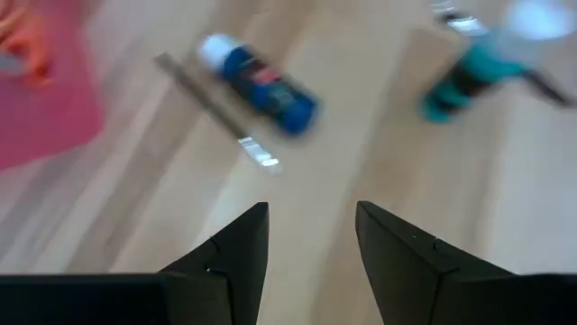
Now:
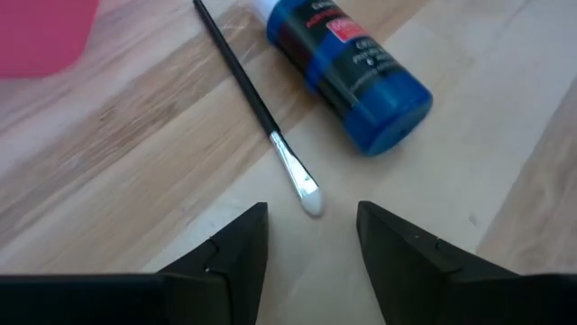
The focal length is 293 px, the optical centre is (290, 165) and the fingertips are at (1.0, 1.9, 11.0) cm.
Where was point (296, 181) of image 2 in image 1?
[263, 162]
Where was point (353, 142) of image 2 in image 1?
[288, 132]
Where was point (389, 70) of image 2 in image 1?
[297, 96]
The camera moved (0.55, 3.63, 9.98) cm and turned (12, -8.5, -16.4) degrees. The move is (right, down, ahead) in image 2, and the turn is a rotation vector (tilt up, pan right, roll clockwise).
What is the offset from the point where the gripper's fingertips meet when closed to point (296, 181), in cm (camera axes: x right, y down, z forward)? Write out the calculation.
Match in image 1: (263, 162)
Lens distortion: small
With the camera's turn undone = (263, 162) rotated by (-12, 8.5, 16.4) degrees = (299, 222)
Parallax in y = 222 − 181 = 41 px
Pixels from centre = 222 − 165 = 57 px
Depth = (focal length × move down − pixels from centre × move ahead) ÷ parallax = (293 × 3.63 − 57 × 9.98) ÷ 41 = (1063.59 − 568.86) ÷ 41 = 494.73 ÷ 41 = 12.1 cm
Right of the camera = (x − centre x) × depth ÷ focal length = (296 − 290) × 12.1 ÷ 293 = 0.2 cm
Down from the camera = (y − centre y) × depth ÷ focal length = (181 − 165) × 12.1 ÷ 293 = 0.7 cm
From the fingertips = (right, down, depth) − fingertips = (0.2, 0.7, 12.1) − (1.0, 1.9, 11.0) = (-0.8, -1.2, 1.1) cm
Would the fingertips close on that exact spot? maybe
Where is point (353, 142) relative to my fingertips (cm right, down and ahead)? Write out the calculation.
Match in image 1: (288, 132)
Lens distortion: small
With the camera's turn undone = (288, 132) rotated by (-12, 8.5, 16.4) degrees = (332, 200)
Parallax in y = 200 − 142 = 58 px
Pixels from centre = 200 − 165 = 35 px
Depth = (focal length × move down − pixels from centre × move ahead) ÷ parallax = (293 × 3.63 − 35 × 9.98) ÷ 58 = (1063.59 − 349.3) ÷ 58 = 714.29 ÷ 58 = 12.3 cm
Right of the camera = (x − centre x) × depth ÷ focal length = (353 − 290) × 12.3 ÷ 293 = 2.6 cm
Down from the camera = (y − centre y) × depth ÷ focal length = (142 − 165) × 12.3 ÷ 293 = -1.0 cm
From the fingertips = (right, down, depth) − fingertips = (2.6, -1.0, 12.3) − (1.0, 1.9, 11.0) = (1.6, -2.9, 1.3) cm
Would the fingertips close on that exact spot? no
